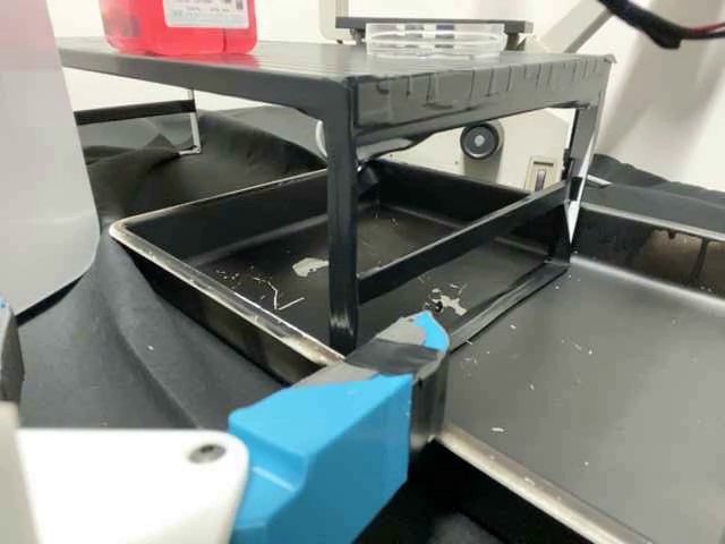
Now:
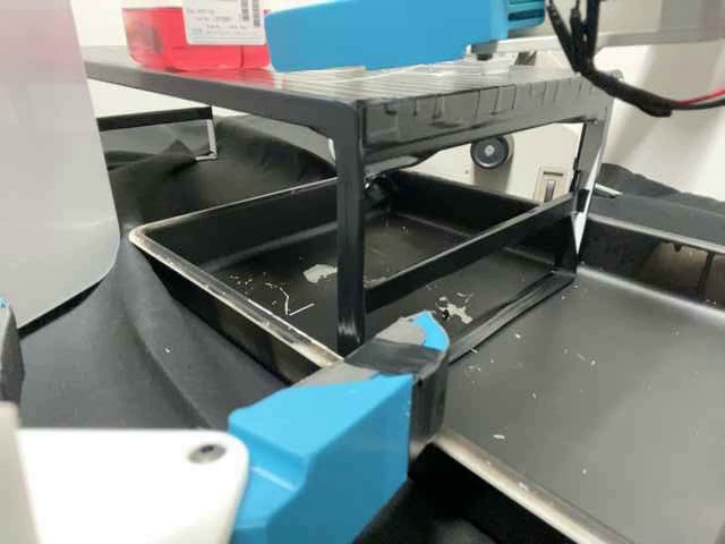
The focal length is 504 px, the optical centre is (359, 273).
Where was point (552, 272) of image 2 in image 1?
[545, 262]
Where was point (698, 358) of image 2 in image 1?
[695, 346]
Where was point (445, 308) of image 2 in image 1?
[439, 300]
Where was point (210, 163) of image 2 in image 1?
[194, 158]
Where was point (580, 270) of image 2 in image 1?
[573, 259]
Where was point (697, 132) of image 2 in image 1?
[686, 118]
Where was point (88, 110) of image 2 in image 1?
[65, 102]
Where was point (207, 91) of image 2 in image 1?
[189, 74]
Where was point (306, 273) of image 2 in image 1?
[295, 267]
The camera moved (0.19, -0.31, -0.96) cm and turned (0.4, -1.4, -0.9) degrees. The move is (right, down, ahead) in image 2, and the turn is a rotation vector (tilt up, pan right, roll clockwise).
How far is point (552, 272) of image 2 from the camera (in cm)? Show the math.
Match in image 1: (545, 262)
Lens distortion: small
With the camera's turn undone = (545, 262) rotated by (-0.4, 1.4, 0.9) degrees = (559, 268)
Parallax in x = 559 - 552 = 7 px, too small to triangulate
Depth by eye: about 39.4 cm
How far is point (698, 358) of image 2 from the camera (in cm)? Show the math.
Match in image 1: (695, 346)
Lens distortion: too large to triangulate
Depth by eye: about 29.9 cm
